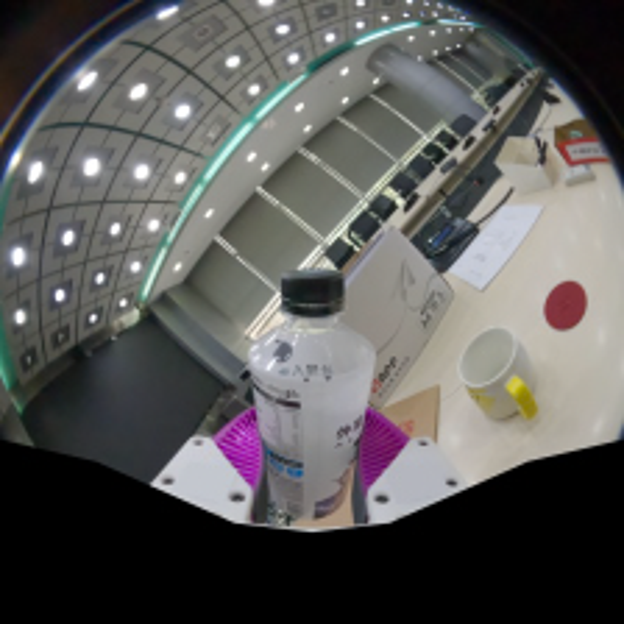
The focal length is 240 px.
camera proximity pixel (140, 257) vs the white table near (516, 307): white table near (516, 307)
pixel (221, 391) range from camera (feet): 13.2
closer to viewer pixel (332, 324) vs pixel (132, 324): pixel (332, 324)
pixel (502, 338) camera range (feet): 0.7
pixel (466, 416) observed depth (feet): 0.9
